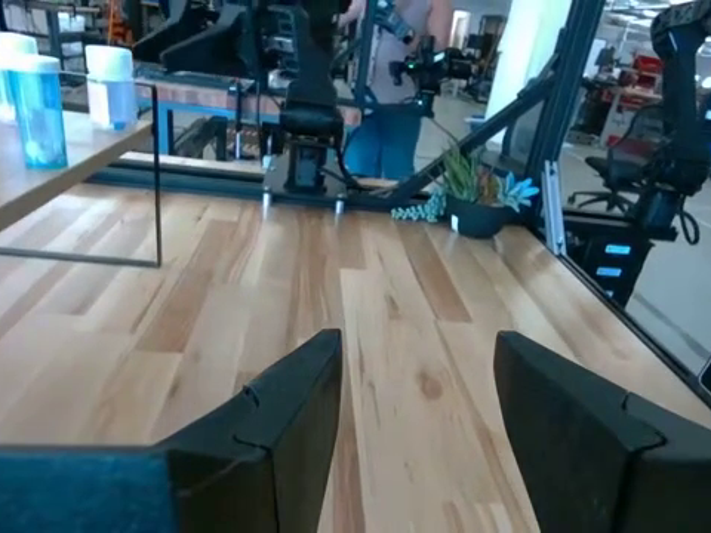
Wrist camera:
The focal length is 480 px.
the cap @ (108, 59) horizontal offset from tool tip: Left 8.9 in
Gripper-view vertical move to the cap @ (108, 59): Up
end effector approach offset of the cap @ (108, 59): 12.2 in
